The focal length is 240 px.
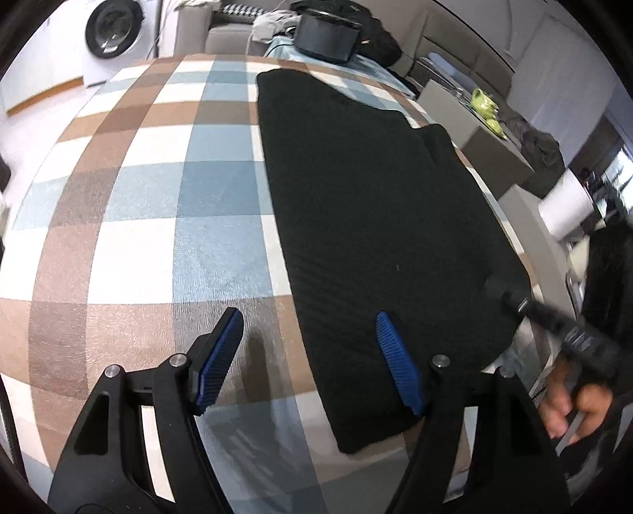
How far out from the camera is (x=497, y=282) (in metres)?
0.217

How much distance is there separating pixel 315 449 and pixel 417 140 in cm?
39.0

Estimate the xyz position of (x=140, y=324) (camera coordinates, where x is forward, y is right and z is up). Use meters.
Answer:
(0.121, -0.105, -0.047)

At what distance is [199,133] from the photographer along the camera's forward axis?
8.75 inches

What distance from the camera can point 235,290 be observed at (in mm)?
153

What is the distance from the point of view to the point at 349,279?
175 millimetres

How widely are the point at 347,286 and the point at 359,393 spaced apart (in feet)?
0.249

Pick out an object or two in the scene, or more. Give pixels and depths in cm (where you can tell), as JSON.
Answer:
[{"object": "black garment", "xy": [371, 222], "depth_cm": 21.0}, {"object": "washing machine", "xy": [114, 34]}, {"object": "black box", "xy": [326, 40], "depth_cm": 71.0}, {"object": "white roll", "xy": [565, 206]}]

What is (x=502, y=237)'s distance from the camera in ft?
0.854

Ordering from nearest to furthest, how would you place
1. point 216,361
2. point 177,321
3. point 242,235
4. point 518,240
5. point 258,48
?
point 216,361 → point 177,321 → point 242,235 → point 518,240 → point 258,48

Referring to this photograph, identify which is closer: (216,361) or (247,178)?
(216,361)

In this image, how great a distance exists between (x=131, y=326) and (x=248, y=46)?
1.625 m

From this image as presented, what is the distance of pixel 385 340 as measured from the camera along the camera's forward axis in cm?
10.4

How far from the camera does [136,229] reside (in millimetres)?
150

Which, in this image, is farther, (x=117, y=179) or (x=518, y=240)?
(x=518, y=240)

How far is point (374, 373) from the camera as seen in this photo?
14.2cm

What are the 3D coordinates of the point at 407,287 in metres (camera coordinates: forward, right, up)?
(0.187, 0.081, -0.031)

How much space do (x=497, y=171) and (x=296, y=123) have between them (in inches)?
33.35
